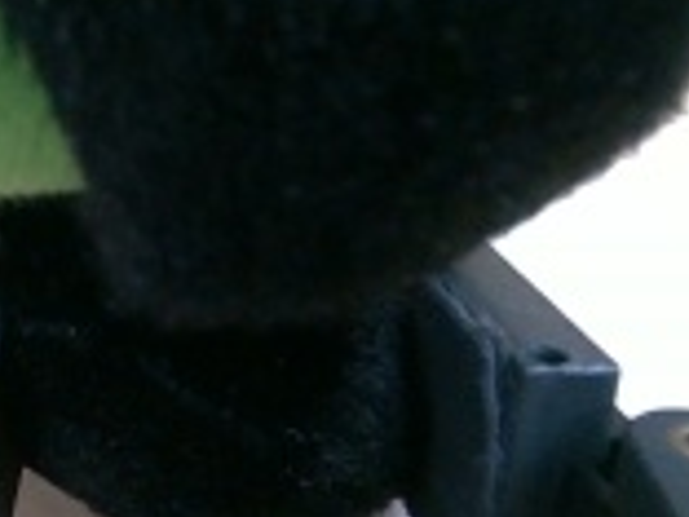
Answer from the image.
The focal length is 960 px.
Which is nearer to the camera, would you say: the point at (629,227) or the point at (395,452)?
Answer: Closer: the point at (395,452)
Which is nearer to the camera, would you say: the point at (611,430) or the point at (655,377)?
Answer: Closer: the point at (611,430)
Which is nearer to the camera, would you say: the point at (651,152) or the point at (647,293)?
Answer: Closer: the point at (647,293)
